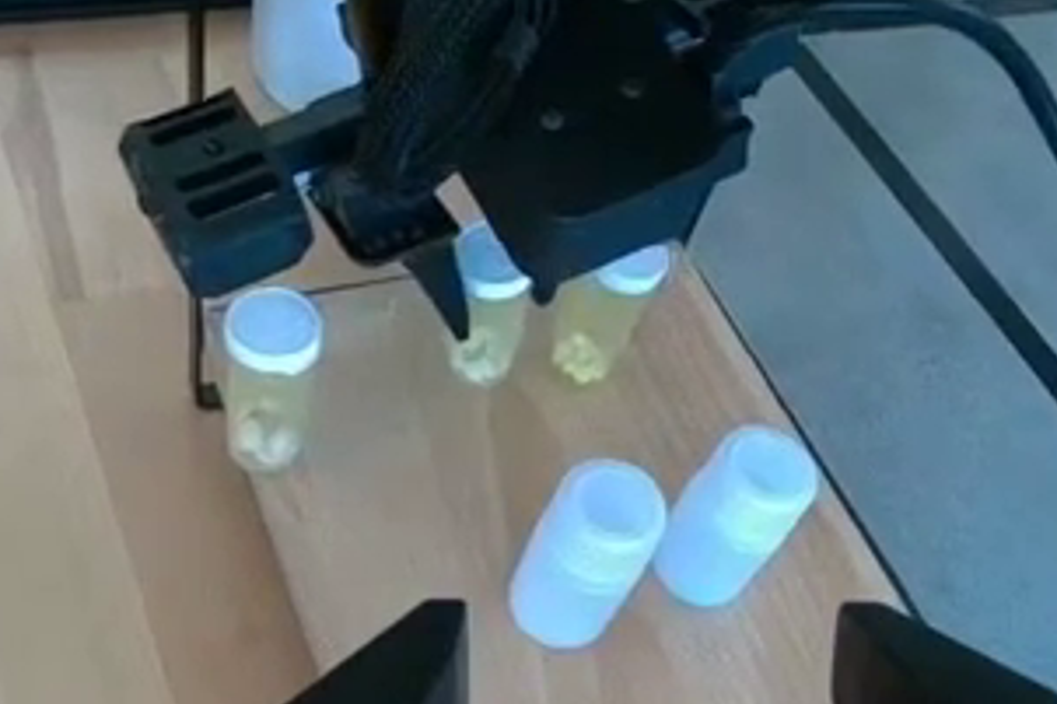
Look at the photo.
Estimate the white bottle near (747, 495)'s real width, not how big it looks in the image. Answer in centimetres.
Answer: 3.3
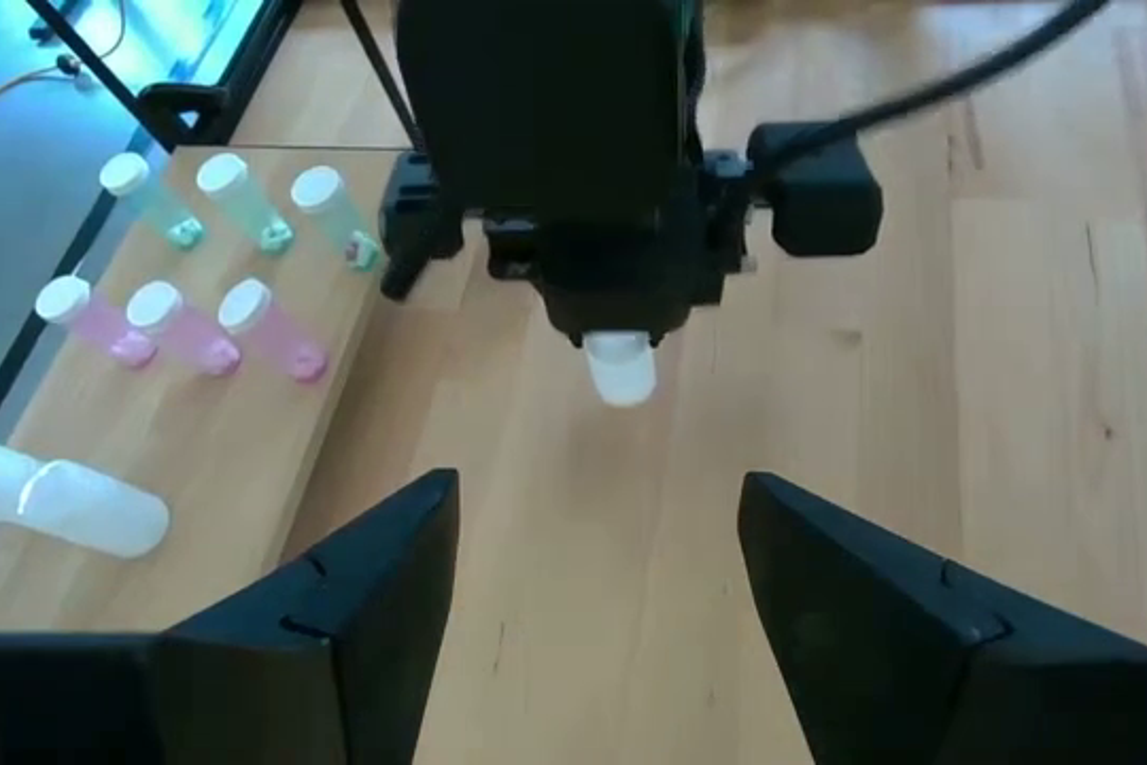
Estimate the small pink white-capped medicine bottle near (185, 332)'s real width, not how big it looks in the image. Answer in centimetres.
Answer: 2.7
